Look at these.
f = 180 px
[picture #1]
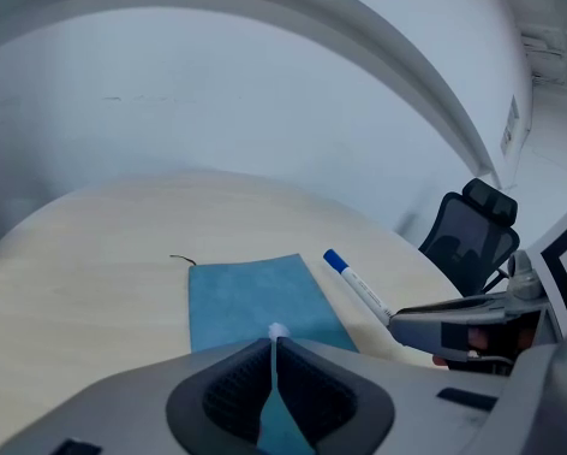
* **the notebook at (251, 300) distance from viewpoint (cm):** 18.0
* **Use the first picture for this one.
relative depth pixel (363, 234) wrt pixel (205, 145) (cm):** -14.3
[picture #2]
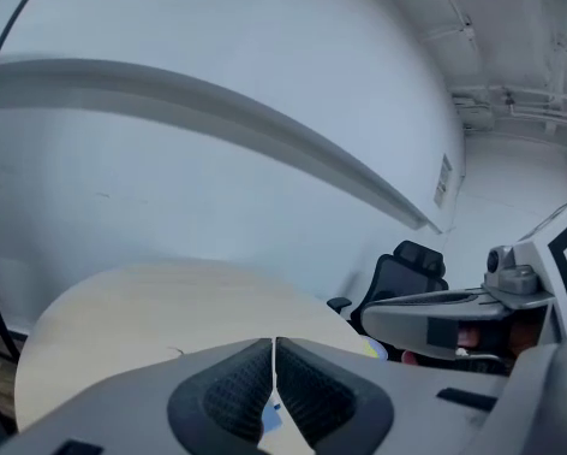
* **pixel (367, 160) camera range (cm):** 103.5
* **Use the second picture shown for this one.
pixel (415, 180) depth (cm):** 141.5
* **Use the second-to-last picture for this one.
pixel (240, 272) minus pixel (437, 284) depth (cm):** -13.4
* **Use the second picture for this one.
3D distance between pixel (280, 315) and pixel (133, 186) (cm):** 78.8
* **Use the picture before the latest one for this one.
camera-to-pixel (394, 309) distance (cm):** 23.6
